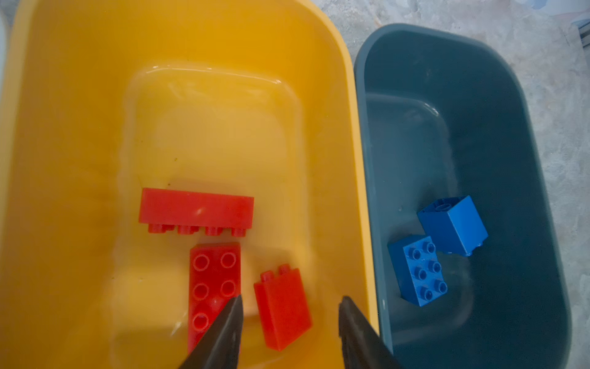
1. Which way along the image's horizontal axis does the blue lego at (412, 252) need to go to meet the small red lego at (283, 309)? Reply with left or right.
left
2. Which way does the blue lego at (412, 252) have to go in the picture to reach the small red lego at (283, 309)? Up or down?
down
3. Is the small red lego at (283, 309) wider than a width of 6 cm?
no
